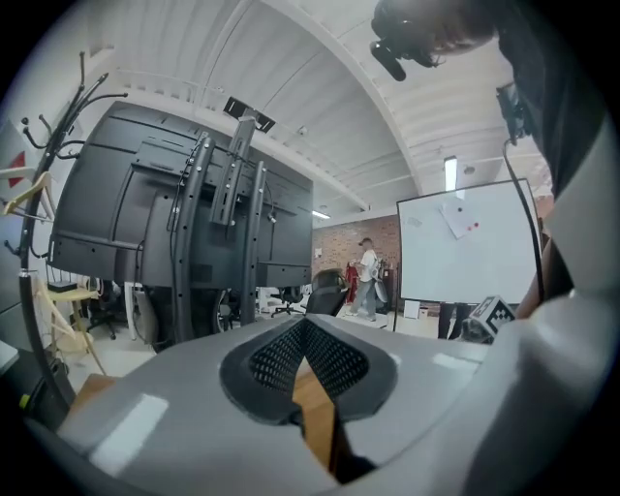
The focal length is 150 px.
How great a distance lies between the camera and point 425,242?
1.031 metres

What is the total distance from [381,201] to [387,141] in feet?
7.759

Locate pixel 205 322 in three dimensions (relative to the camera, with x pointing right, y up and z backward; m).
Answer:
(-0.643, -0.477, -0.748)

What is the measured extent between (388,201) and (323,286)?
3929 millimetres

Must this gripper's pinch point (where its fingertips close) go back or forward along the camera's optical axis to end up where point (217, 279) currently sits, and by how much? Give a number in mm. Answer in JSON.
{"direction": "forward", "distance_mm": 342}

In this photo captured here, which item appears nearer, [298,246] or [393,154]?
[298,246]

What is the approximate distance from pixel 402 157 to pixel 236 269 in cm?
292.5

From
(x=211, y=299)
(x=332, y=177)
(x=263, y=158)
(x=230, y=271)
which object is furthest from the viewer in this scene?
(x=332, y=177)

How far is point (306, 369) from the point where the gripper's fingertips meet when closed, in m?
0.480

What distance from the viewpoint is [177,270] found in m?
0.298

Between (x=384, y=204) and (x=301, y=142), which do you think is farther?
(x=384, y=204)

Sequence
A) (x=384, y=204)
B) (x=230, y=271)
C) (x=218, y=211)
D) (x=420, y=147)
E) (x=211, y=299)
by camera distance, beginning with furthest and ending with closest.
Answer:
(x=384, y=204) > (x=420, y=147) > (x=211, y=299) > (x=230, y=271) > (x=218, y=211)

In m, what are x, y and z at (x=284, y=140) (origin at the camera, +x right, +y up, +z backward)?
(-0.376, 1.687, -2.014)

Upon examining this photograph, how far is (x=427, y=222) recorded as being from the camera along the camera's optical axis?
1.029 metres

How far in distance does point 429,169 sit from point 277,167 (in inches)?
121.94

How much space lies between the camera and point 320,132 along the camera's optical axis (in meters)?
1.794

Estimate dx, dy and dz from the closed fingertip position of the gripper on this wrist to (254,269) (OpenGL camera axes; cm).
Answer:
(-18.4, -2.3, -35.0)

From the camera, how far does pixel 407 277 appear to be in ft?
3.665

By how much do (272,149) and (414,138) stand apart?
7.105 ft

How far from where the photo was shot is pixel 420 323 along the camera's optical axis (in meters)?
2.312

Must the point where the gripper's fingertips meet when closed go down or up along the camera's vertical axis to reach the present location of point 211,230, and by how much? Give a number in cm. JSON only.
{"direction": "up", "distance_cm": 11.1}

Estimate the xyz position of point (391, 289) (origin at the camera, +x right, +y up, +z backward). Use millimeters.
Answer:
(2170, -1106, -3396)

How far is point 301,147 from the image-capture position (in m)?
2.161

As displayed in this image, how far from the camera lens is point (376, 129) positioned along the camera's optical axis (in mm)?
1590

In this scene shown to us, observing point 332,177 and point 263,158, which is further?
point 332,177

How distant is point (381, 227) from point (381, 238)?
0.342 meters

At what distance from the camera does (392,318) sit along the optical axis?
2.786m
